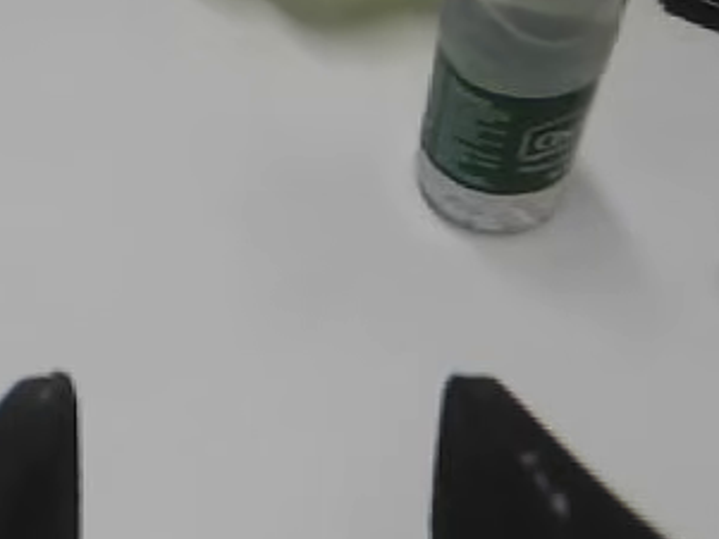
Query: Is pixel [118, 101] at a shallower depth than pixel [280, 382]?
Result: no
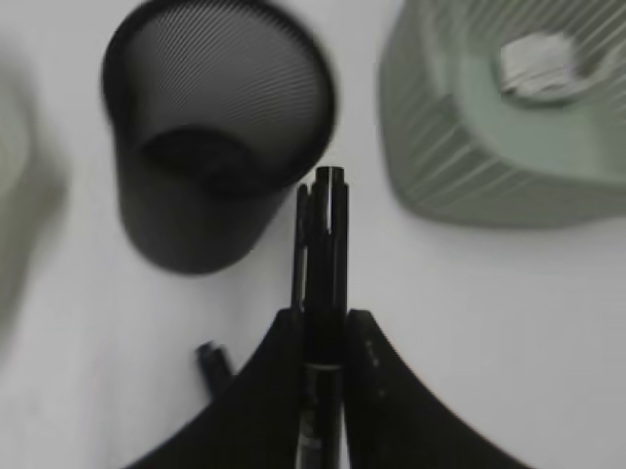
Query: Is pixel [213, 407] at a shallower depth than pixel [400, 139]?
Result: yes
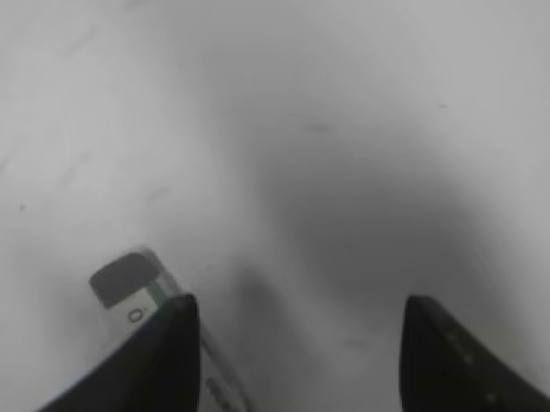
Query: Is pixel [395, 278] at a shallower depth than pixel [439, 349]?
Result: no
